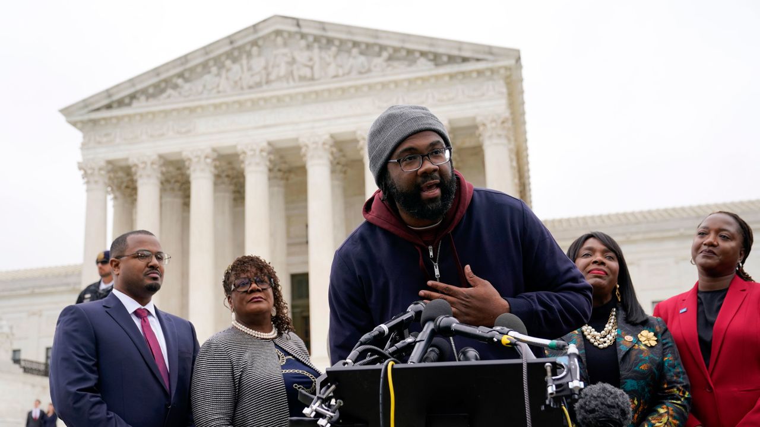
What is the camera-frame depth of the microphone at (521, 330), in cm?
261.3
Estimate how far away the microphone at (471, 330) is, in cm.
263.7
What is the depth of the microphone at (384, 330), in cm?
289.8
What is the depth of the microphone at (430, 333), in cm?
275.4
